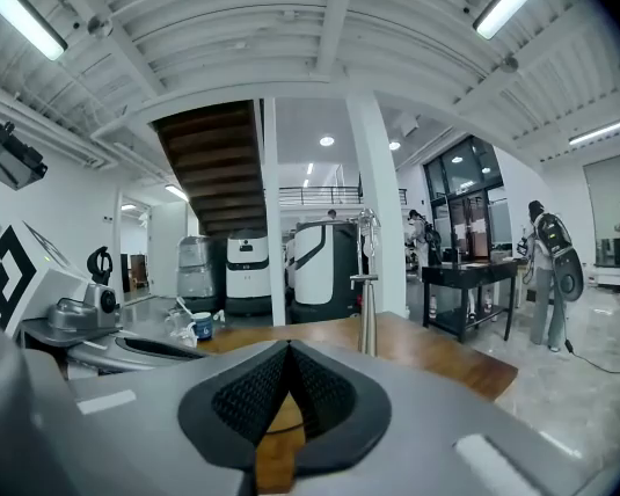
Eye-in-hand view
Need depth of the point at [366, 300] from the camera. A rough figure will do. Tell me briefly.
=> 33 cm, roughly.
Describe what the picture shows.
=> A wide-angle view from a grey and black gripper over a wooden table in a white industrial-style room, with large white and black machines under a staircase, a dark table, and people wearing backpack-like gear.
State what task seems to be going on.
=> Unclear; the gripper is held over a wooden table
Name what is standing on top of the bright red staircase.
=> The staircase is dark brown rather than bright red, and nothing can be seen standing on it.
